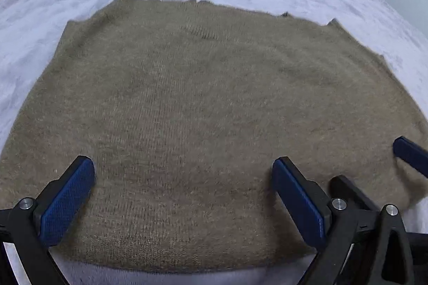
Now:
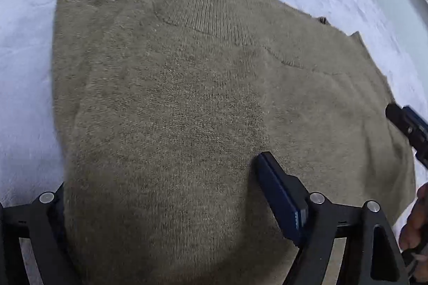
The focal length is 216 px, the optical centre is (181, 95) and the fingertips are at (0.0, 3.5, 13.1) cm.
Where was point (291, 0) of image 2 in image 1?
[249, 5]
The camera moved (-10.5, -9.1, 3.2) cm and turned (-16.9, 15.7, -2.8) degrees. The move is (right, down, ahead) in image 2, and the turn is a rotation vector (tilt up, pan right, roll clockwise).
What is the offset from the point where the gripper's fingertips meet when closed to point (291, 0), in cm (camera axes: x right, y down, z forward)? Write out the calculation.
Match in image 1: (249, 5)
Lens distortion: too large to triangulate
Estimated depth ≈ 22.3 cm
Right of the camera ≈ 13.6 cm
Down from the camera ≈ -11.8 cm
From the fingertips = (right, down, depth) - fingertips = (13.6, -11.8, 22.3) - (0.0, 3.5, 13.1) = (13.6, -15.3, 9.2) cm
Would closing now pinch that exact spot? no
